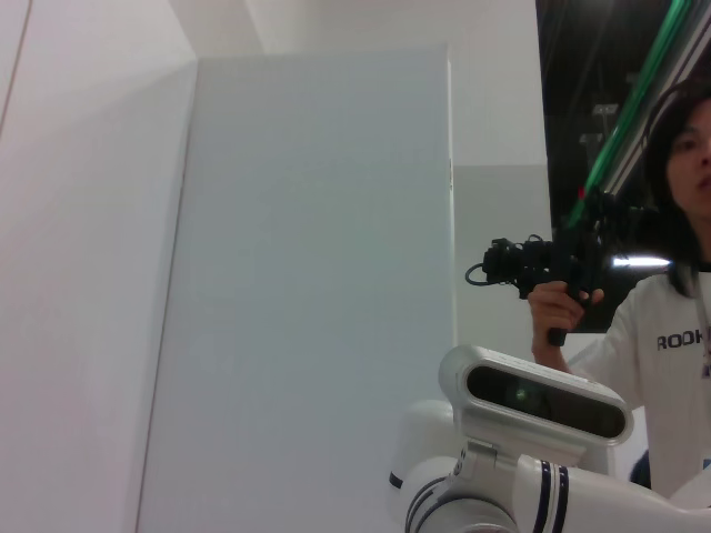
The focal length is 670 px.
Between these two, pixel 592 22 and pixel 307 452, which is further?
pixel 592 22

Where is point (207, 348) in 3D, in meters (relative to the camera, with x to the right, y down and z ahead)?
(-0.180, 0.101, 0.868)

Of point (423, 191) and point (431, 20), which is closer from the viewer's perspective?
point (423, 191)

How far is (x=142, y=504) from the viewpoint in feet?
2.695

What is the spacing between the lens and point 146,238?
836 millimetres

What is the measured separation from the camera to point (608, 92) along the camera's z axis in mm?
3815

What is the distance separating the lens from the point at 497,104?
6.207 ft

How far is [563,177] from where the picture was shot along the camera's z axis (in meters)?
4.476

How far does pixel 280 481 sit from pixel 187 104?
20.83 inches

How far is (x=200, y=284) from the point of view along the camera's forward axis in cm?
89.3

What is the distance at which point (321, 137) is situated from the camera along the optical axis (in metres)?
0.928

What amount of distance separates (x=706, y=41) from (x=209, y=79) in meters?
2.466

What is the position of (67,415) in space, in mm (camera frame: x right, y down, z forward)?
(-272, 142, 662)

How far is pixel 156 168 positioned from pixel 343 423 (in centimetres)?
39.7

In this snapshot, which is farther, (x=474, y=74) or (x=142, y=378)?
(x=474, y=74)

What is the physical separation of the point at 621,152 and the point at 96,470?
3220 millimetres

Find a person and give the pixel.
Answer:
(667,334)

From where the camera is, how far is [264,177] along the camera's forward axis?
3.029ft
